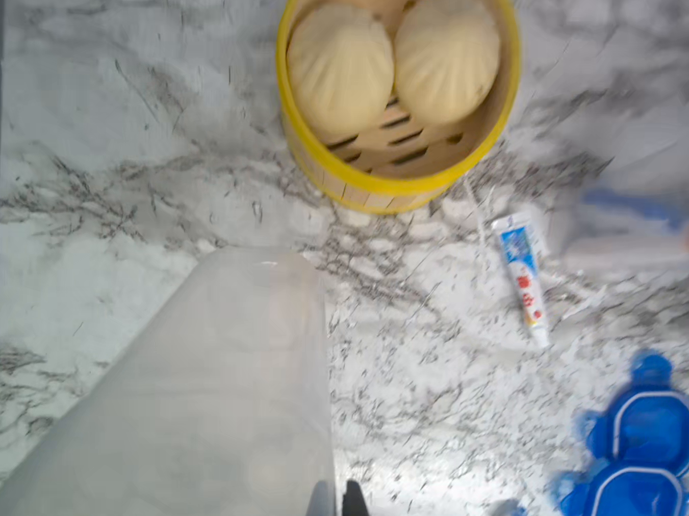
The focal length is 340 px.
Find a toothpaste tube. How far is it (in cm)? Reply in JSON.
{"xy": [513, 228], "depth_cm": 28.6}
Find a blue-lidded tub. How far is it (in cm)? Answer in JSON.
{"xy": [653, 430], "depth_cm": 29.8}
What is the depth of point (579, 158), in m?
0.286
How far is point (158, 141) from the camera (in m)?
0.268
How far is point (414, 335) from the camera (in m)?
0.286
